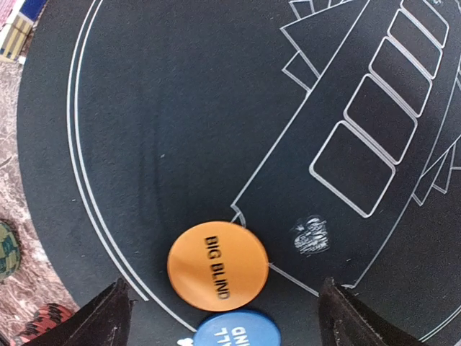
Sorting the blue disc at column 239, row 328 and the orange Big Blind disc at column 218, row 263 by pixel row counted from the top, smallest first, which ends up first in the list: the blue disc at column 239, row 328 or the orange Big Blind disc at column 218, row 263?
a: the blue disc b: the orange Big Blind disc
b: the orange Big Blind disc
When handing tools across in bottom-to-top image order, which of the blue disc at column 239, row 328 or the orange Big Blind disc at column 218, row 263 passes over last?
a: the orange Big Blind disc b: the blue disc
a: the orange Big Blind disc
